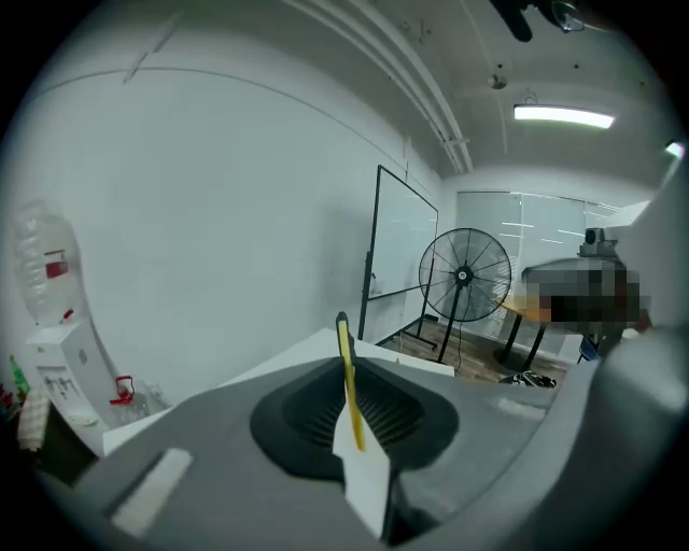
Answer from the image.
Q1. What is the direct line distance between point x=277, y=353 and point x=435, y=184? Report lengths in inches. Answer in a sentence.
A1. Between point x=277, y=353 and point x=435, y=184, the distance is 119.6 in.

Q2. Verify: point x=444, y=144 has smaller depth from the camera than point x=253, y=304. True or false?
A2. False.

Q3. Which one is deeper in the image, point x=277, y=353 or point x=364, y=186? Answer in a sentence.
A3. From the camera's viewpoint, the farther of point x=364, y=186 and point x=277, y=353 is point x=364, y=186.

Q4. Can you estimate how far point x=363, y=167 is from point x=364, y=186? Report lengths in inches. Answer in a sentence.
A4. Going straight from point x=364, y=186 to point x=363, y=167 covers 6.7 in.

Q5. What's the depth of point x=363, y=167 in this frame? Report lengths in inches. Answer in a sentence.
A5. The z-distance from the camera to point x=363, y=167 is 47.2 in.

